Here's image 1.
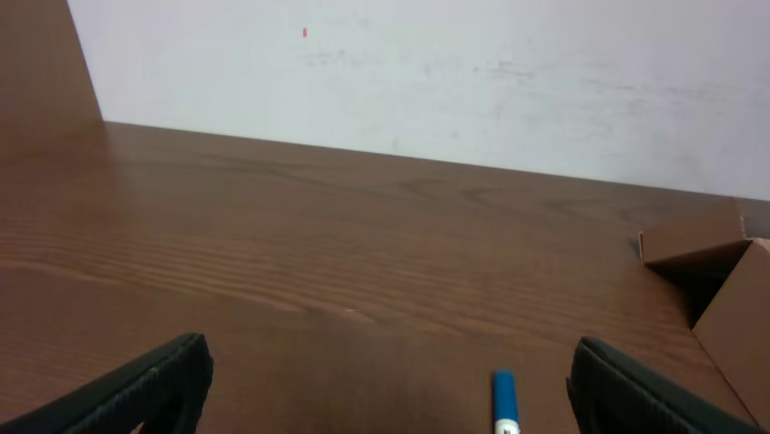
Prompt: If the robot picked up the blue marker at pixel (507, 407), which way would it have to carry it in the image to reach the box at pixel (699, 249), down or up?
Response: up

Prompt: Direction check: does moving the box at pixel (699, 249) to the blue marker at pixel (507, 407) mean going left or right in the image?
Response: left

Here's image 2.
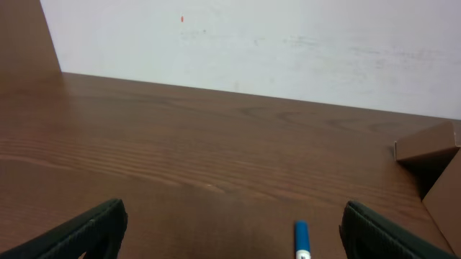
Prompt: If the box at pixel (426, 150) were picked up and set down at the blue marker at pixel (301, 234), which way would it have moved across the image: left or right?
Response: left

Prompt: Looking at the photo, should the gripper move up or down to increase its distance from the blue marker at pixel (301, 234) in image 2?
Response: up

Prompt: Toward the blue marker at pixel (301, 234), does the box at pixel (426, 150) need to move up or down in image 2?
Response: down

